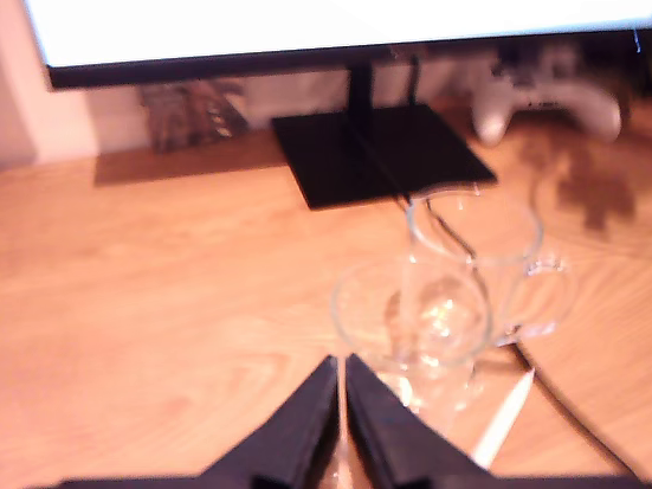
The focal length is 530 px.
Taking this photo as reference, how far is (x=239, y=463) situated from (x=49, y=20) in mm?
371

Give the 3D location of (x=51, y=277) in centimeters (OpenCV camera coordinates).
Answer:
(-19.6, 2.4, 38.4)

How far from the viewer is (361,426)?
0.319 feet

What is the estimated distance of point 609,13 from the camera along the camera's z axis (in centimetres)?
47.6

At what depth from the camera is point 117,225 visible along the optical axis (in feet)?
1.44

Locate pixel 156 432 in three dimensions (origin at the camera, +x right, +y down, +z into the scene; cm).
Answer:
(-9.1, 10.1, 28.7)

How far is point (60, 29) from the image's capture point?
363 millimetres

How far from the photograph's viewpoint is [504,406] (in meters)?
0.31

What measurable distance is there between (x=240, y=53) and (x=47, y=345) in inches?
9.56

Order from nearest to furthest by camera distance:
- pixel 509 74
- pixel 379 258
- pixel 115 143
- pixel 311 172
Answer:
pixel 379 258
pixel 311 172
pixel 115 143
pixel 509 74

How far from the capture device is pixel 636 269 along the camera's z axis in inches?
16.19

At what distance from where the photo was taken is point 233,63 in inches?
16.02

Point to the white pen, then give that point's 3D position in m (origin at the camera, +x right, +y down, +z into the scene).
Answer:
(504, 418), at (0.100, 0.098, 0.300)

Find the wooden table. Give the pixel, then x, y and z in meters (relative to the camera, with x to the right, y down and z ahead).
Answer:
[127,307], at (-0.134, 0.043, 0.363)

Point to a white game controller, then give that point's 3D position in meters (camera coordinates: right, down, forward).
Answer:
(546, 98), at (0.232, -0.154, 0.572)

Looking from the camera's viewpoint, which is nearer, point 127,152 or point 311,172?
point 311,172

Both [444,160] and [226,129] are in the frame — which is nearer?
[444,160]

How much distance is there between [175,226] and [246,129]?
0.18 metres

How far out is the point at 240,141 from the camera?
56.4 cm

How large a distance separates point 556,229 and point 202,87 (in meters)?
0.35
